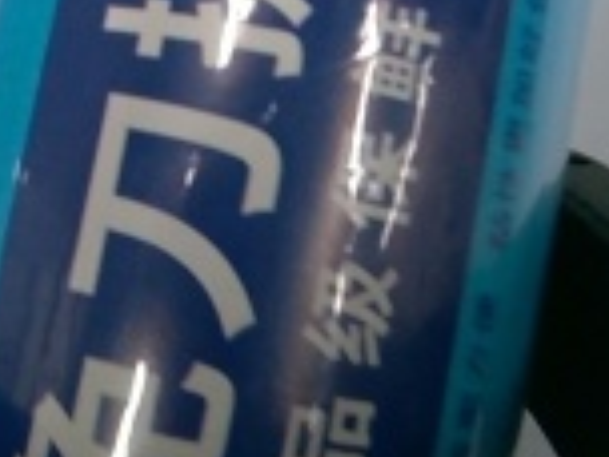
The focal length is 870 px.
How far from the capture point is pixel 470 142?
0.057 metres

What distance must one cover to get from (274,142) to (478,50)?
0.014m

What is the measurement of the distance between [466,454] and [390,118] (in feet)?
0.073

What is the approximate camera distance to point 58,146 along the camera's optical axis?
52 millimetres

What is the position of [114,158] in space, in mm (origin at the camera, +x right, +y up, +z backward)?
(-11, 4, -51)

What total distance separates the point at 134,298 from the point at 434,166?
2.0cm

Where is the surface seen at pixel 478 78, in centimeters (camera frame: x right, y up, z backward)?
(1.0, 0.9, -5.6)

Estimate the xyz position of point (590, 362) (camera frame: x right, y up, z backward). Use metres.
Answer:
(0.024, -0.011, -0.085)

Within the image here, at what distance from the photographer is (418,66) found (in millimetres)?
55

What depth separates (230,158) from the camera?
0.052 metres

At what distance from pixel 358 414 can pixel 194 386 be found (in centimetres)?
1.0

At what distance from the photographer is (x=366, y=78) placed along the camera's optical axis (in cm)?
5.3

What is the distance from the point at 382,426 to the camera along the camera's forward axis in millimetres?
56

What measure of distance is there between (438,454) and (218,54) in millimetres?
28

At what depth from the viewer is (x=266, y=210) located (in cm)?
5.2

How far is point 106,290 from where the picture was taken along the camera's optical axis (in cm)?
5.1

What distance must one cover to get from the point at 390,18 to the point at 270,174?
0.039ft

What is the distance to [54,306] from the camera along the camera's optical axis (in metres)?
0.051
